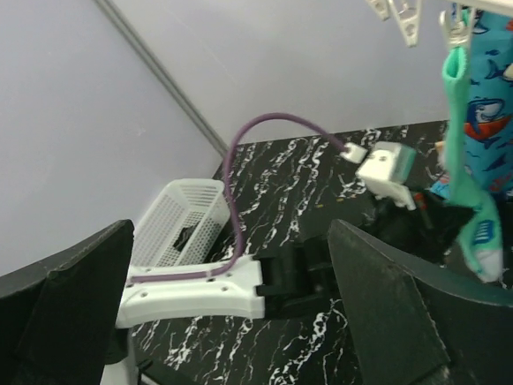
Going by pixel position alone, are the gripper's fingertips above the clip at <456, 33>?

No.

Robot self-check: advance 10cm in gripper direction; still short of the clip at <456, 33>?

Yes.

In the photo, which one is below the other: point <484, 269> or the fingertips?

Point <484, 269>.

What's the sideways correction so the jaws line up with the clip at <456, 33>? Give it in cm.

19.3cm to the right.

